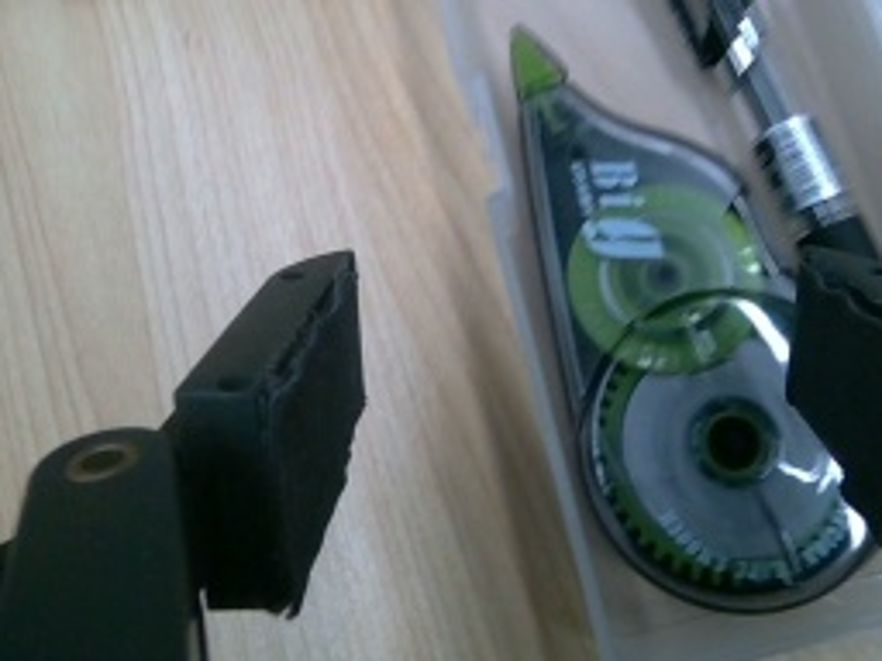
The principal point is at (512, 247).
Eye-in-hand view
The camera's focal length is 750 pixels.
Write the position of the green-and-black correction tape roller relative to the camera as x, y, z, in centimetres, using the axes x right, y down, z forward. (3.0, 3.5, 11.2)
